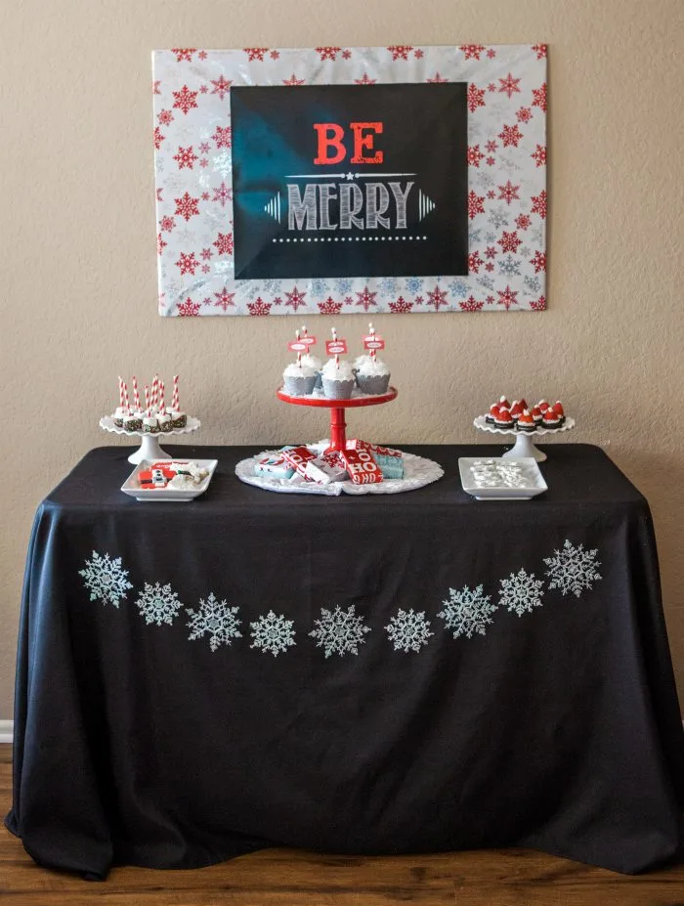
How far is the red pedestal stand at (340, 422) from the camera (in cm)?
232.6
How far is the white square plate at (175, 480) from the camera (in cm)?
219.1
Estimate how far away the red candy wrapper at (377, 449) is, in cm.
240.2
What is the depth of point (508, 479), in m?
2.19
